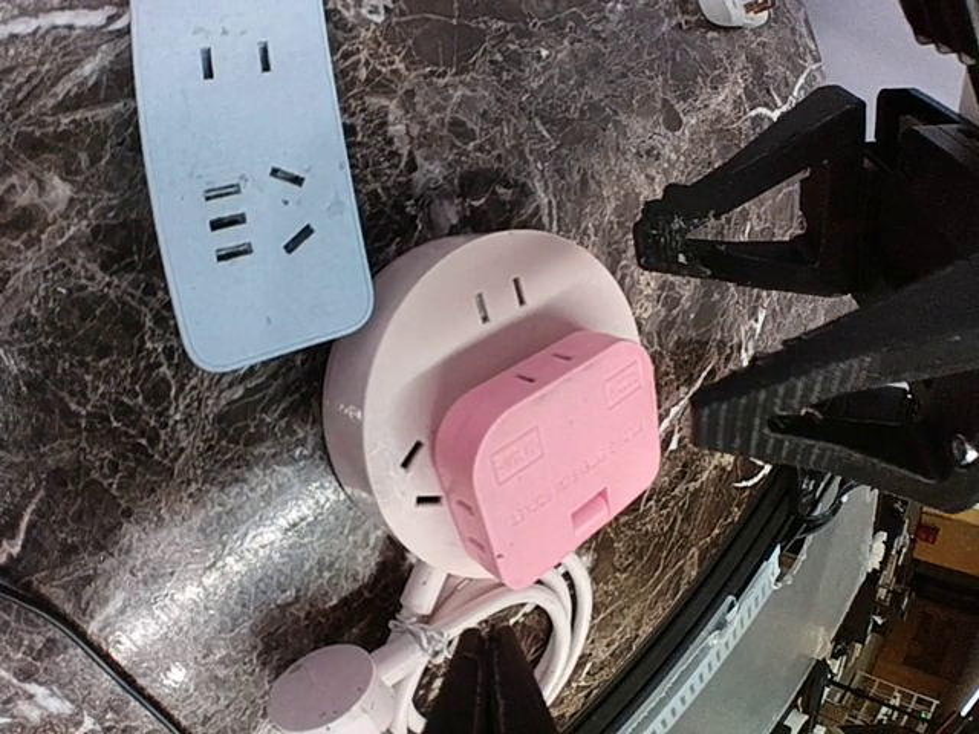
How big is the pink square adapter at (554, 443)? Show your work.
Actual span ≈ 6.9 cm
Opposite edges: (454, 524), (653, 365)
Span in pixels = √((653 − 454)² + (524 − 365)²) = 255 px
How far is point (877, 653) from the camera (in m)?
2.910
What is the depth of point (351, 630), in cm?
15.3
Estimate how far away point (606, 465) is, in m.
0.139
